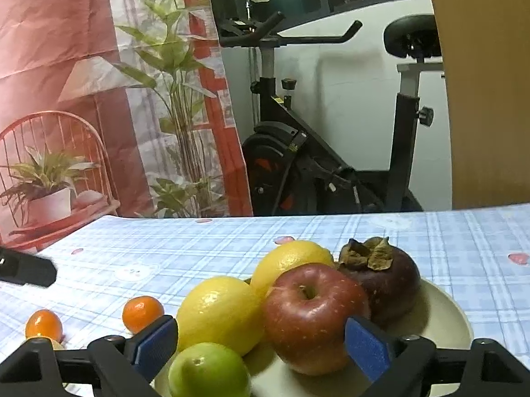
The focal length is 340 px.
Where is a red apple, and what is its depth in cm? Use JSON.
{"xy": [311, 300], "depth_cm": 17.7}
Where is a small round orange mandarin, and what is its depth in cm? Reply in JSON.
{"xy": [141, 310], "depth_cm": 26.8}
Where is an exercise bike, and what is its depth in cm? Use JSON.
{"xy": [296, 174], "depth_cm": 124.5}
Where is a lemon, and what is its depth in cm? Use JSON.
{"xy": [222, 310], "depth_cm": 20.4}
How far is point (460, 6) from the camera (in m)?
0.363
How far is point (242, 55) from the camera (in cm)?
153.5
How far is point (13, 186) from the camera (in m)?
0.809
